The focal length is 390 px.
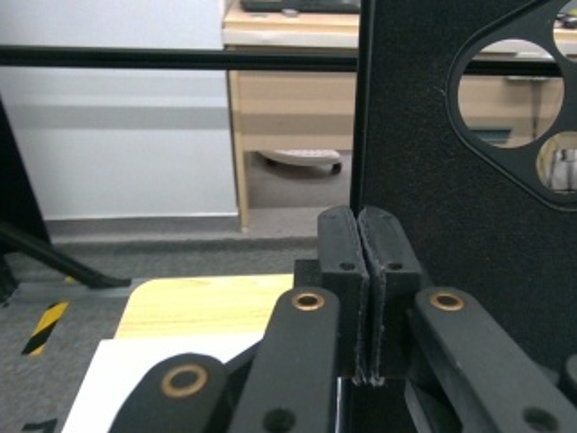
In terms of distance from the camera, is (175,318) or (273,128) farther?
(273,128)

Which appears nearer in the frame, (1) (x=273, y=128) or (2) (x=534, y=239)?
(2) (x=534, y=239)

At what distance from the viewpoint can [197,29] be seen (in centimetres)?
112.8

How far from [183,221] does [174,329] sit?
3.800 feet

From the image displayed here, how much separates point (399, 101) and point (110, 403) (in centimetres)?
30.2

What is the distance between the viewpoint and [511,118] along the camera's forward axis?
53.21 inches

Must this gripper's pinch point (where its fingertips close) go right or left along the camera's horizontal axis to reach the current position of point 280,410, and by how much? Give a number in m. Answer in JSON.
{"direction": "left", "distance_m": 0.019}

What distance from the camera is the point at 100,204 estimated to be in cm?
143.7

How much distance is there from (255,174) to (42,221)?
95.6 centimetres

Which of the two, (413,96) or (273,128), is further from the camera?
(273,128)

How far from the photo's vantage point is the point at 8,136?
40.26 inches

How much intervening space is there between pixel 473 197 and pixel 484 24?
0.169 feet

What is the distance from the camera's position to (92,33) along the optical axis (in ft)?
3.658

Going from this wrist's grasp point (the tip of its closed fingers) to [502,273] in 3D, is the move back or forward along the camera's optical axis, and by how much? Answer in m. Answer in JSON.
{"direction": "forward", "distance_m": 0.020}

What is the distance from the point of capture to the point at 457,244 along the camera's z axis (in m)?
0.128

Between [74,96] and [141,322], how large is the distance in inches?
42.38

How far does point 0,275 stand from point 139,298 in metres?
1.078

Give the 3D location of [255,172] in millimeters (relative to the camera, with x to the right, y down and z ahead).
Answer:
(-160, -218, 1945)

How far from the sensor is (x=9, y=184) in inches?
43.22

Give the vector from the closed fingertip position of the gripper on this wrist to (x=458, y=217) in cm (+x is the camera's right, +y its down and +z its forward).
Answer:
(3.8, -0.6, 1.4)

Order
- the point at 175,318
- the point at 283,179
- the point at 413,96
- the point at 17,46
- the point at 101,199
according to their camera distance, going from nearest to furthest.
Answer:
the point at 413,96, the point at 175,318, the point at 17,46, the point at 101,199, the point at 283,179

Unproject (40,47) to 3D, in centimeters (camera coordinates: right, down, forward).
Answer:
(-53.3, -36.4, 87.1)

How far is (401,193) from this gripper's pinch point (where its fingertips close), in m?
0.027

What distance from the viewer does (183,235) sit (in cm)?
151.7

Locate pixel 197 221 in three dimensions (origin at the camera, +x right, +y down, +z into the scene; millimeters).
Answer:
(-340, 17, 1501)

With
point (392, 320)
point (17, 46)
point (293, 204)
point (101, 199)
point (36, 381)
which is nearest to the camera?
point (392, 320)

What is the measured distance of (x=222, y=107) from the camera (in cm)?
126.2
